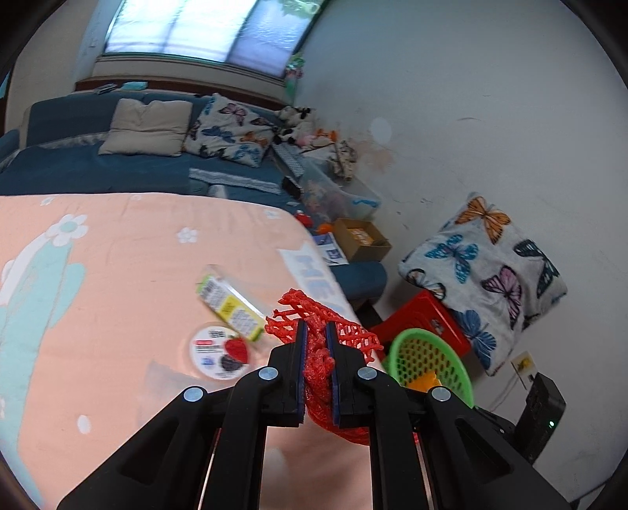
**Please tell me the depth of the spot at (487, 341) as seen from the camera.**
61.9 centimeters

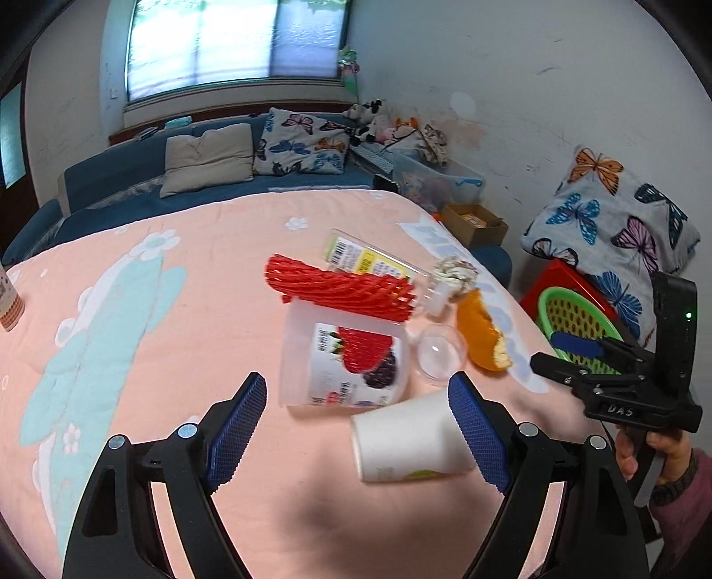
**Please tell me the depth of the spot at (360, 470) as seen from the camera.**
16.0 centimeters

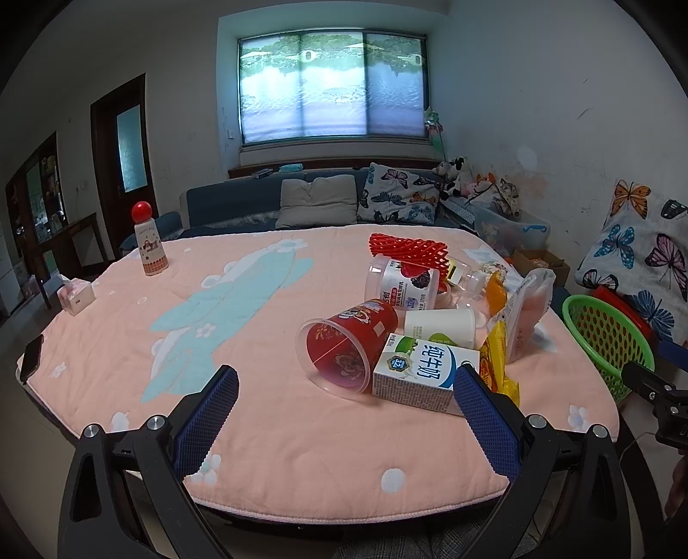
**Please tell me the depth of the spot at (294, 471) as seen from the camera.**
19.9 centimeters

